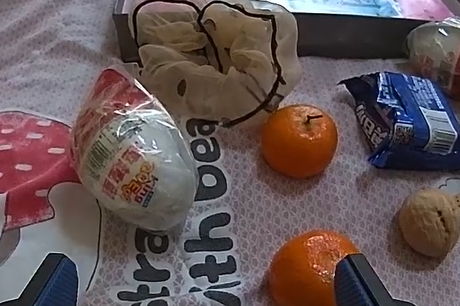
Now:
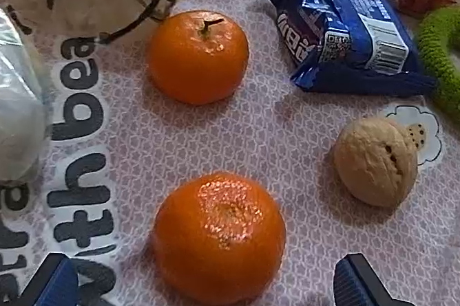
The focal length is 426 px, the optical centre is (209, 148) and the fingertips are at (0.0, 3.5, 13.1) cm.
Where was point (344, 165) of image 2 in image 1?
[406, 225]
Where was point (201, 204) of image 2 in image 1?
[309, 251]
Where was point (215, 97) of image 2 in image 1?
[312, 172]
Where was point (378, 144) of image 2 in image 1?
[432, 209]
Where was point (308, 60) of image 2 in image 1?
[381, 145]
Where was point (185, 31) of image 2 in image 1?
[292, 122]
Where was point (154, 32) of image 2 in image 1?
[265, 120]
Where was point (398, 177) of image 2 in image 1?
[446, 234]
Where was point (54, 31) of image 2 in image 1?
[179, 112]
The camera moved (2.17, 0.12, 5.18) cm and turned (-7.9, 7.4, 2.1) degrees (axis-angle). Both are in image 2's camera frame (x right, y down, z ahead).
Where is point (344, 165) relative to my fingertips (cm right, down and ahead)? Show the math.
In image 1: (406, 225)
Lens distortion: too large to triangulate
Depth by eye: about 14.5 cm
Right of the camera: about 4.8 cm
Down from the camera: about 0.6 cm
Offset = (right, down, depth) - fingertips = (4.8, 0.6, 14.5) - (0.0, 3.5, 13.1) = (4.8, -2.9, 1.4) cm
Between the fingers? no
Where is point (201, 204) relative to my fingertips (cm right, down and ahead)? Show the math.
In image 1: (309, 251)
Lens distortion: too large to triangulate
Depth by eye: about 12.0 cm
Right of the camera = (x - centre x) * depth / focal length = (201 - 209) * 12.0 / 426 = -0.2 cm
Down from the camera = (y - centre y) * depth / focal length = (204 - 148) * 12.0 / 426 = 1.6 cm
Offset = (right, down, depth) - fingertips = (-0.2, 1.6, 12.0) - (0.0, 3.5, 13.1) = (-0.2, -1.9, -1.1) cm
Between the fingers? no
